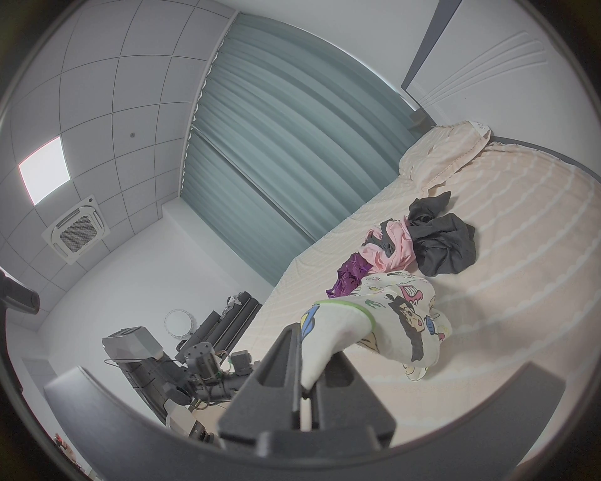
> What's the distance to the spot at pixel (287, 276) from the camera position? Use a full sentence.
The camera sees the spot at pixel (287, 276) at a depth of 160.4 cm.
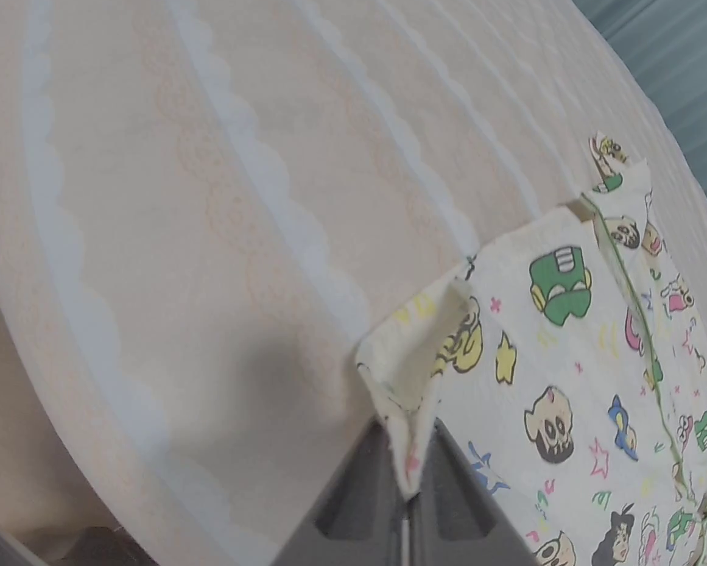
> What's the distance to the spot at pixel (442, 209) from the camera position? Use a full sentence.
The camera sees the spot at pixel (442, 209) at a depth of 14.8 cm.
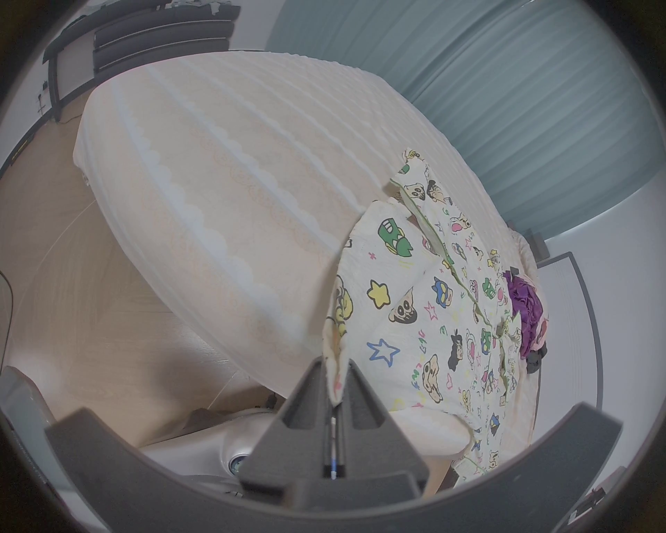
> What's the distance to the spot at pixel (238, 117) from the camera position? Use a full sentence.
The camera sees the spot at pixel (238, 117) at a depth of 16.9 cm.
